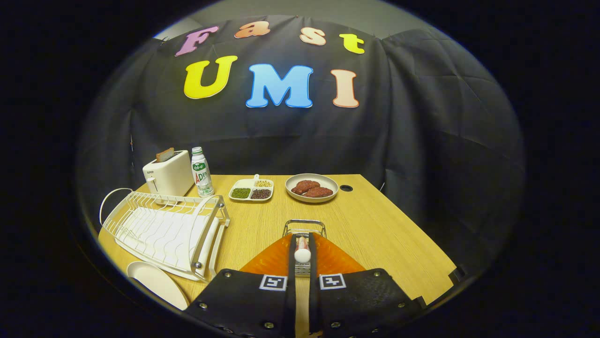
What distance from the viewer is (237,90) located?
0.621m

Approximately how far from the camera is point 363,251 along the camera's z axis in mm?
278

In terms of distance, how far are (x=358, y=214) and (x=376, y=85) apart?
92.6 cm

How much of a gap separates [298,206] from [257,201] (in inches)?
5.46

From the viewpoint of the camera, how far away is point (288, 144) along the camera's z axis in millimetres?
795

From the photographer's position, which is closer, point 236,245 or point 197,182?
point 236,245

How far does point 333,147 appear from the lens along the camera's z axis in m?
0.851

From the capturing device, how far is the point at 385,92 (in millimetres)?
771

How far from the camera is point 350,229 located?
1.179 feet

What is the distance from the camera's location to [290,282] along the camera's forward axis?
0.216ft

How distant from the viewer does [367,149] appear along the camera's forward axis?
0.902 meters

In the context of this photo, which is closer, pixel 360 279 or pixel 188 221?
pixel 360 279

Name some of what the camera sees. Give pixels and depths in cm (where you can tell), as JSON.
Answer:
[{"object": "dish rack", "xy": [164, 227]}, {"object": "green label", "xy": [202, 172], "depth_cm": 42.1}, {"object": "light wooden desk", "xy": [375, 234], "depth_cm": 32.8}, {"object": "metal handle", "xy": [310, 221]}, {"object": "plate", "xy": [157, 284]}]

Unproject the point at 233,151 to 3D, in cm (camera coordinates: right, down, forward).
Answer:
(-36.7, -14.2, 73.9)

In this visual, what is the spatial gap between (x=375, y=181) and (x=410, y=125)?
0.489 metres

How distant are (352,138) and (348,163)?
0.176 metres

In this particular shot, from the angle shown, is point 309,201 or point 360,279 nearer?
point 360,279

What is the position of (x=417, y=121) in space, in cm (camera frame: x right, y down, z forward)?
(64.3, -34.7, 63.8)
